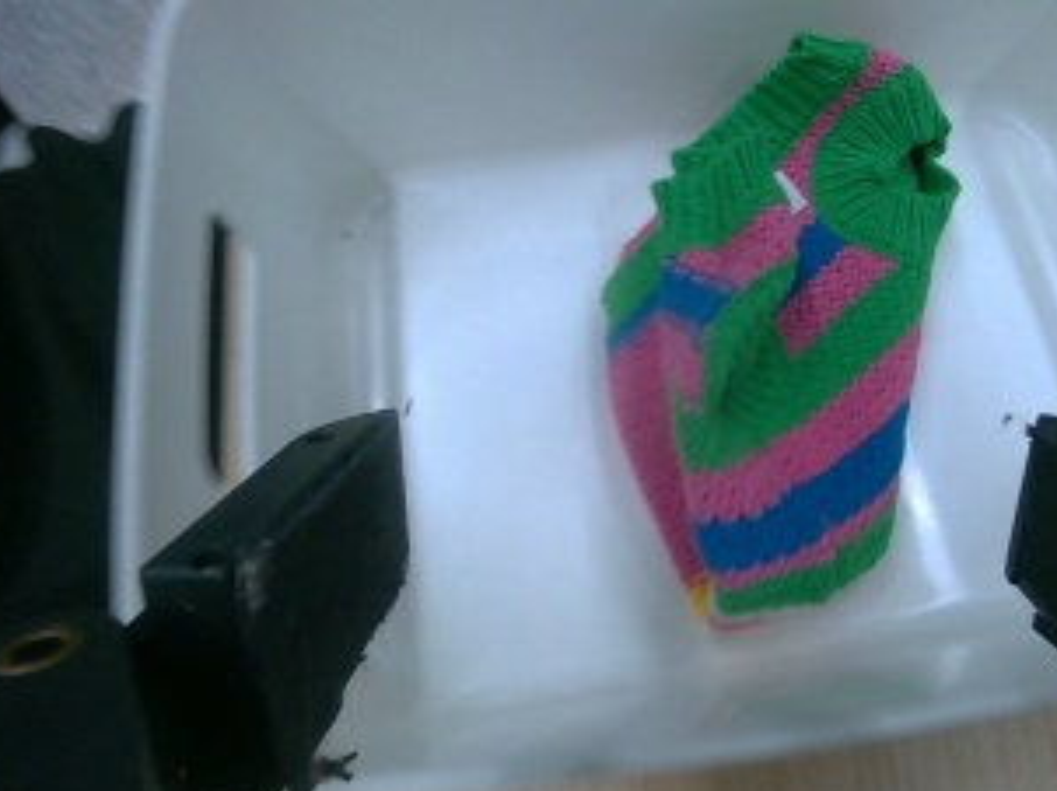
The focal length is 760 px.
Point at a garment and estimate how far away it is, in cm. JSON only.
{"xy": [775, 334], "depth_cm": 20.5}
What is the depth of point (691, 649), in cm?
21.4
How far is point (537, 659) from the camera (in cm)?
21.4
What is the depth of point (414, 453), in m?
0.232
